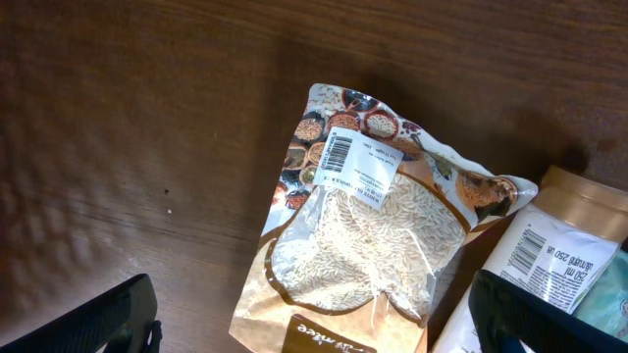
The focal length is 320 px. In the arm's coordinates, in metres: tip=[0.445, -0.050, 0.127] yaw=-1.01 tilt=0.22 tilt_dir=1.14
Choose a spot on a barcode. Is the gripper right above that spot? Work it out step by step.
Barcode: pixel (531, 244)
Where the gripper would land: (335, 181)
Gap right in the picture ≈ 0.115 m
Gap up in the picture ≈ -0.029 m
Picture right, in the arm's axes = (cos(yaw), sin(yaw)) = (cos(-1.01), sin(-1.01)) = (0.532, -0.847)
Picture up, in the arm's axes = (-sin(yaw), cos(yaw)) = (0.847, 0.532)
Move = gap right × picture right + gap up × picture up = 0.115 × (0.532, -0.847) + (-0.029) × (0.847, 0.532) = (0.037, -0.113) m
Goal = tip + move = (0.445, -0.050) + (0.037, -0.113) = (0.482, -0.163) m
Distance to move = √(0.037² + (-0.113)²) = 0.119 m
Lined up (within 0.02 m)? 0.119 ≥ 0.02, so no
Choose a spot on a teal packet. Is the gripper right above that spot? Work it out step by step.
Teal packet: pixel (602, 308)
Where the gripper would land: (335, 181)
Gap right in the picture ≈ 0.174 m
Gap up in the picture ≈ -0.078 m
Picture right, in the arm's axes = (cos(yaw), sin(yaw)) = (cos(-1.01), sin(-1.01)) = (0.532, -0.847)
Picture up, in the arm's axes = (-sin(yaw), cos(yaw)) = (0.847, 0.532)
Move = gap right × picture right + gap up × picture up = 0.174 × (0.532, -0.847) + (-0.078) × (0.847, 0.532) = (0.027, -0.189) m
Goal = tip + move = (0.445, -0.050) + (0.027, -0.189) = (0.472, -0.239) m
Distance to move = √(0.027² + (-0.189)²) = 0.191 m
Lined up (within 0.02 m)? 0.191 ≥ 0.02, so no
